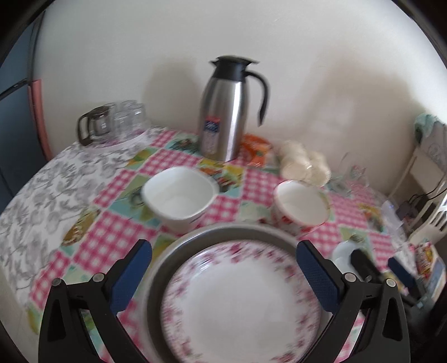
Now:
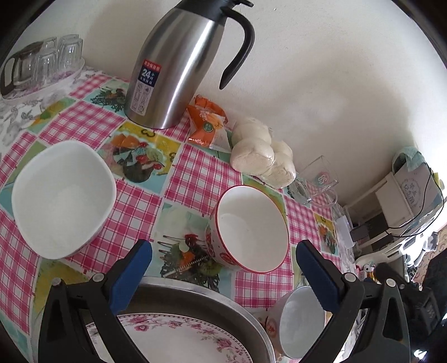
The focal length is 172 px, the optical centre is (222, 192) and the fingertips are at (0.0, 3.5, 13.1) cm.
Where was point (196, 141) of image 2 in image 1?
[254, 164]
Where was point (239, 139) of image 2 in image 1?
[282, 156]
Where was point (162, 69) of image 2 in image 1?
[220, 120]
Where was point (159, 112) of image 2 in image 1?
[223, 150]
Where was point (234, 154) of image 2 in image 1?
[281, 168]
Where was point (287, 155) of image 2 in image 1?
[319, 159]
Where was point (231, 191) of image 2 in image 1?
[282, 185]
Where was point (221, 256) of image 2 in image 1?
[283, 220]
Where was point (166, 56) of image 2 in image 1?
[219, 112]
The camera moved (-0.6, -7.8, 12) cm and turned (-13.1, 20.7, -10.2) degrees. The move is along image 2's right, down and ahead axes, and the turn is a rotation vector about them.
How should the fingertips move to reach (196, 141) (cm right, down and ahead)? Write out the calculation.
Match in image 1: (254, 164)
Lens distortion: too large to triangulate
Depth by eye ≈ 29.2 cm
Right of the camera ≈ -4.6 cm
Down from the camera ≈ -9.0 cm
From the fingertips = (right, down, depth) - fingertips = (-4.6, -9.0, 29.2) - (0.0, 3.5, 13.1) = (-4.6, -12.5, 16.1) cm
Between the fingers? no
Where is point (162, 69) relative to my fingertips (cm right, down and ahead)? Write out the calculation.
Match in image 1: (220, 120)
Lens distortion: too large to triangulate
Depth by eye ≈ 19.2 cm
Right of the camera ≈ -8.8 cm
Down from the camera ≈ -17.8 cm
From the fingertips = (right, down, depth) - fingertips = (-8.8, -17.8, 19.2) - (0.0, 3.5, 13.1) = (-8.8, -21.3, 6.1) cm
Between the fingers? no
